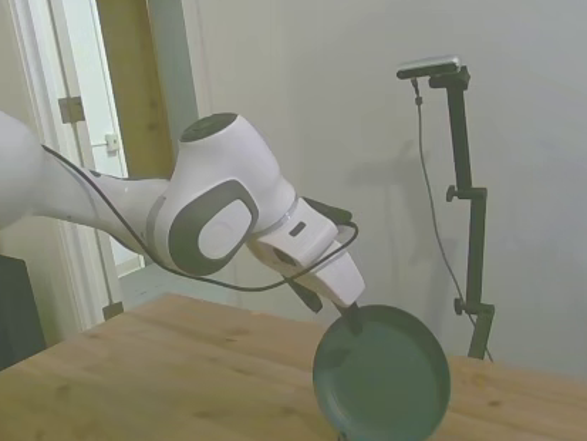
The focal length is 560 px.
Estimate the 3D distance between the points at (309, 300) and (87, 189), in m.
0.358
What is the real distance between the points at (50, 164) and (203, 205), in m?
0.158
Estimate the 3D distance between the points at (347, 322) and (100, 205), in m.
0.341
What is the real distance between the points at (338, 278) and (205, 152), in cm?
20.6
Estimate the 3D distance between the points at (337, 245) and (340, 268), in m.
0.026
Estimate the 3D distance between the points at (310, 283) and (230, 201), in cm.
17.6
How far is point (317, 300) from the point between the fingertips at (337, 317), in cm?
4.2
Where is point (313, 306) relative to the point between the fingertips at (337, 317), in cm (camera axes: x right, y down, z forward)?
-3.1, -1.2, 2.6
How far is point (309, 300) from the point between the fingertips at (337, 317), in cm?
4.8
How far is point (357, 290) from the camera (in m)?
0.646
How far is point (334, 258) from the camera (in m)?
0.627
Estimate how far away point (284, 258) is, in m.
0.633
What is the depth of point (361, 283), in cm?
64.7
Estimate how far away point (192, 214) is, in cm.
55.9
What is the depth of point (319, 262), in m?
0.625
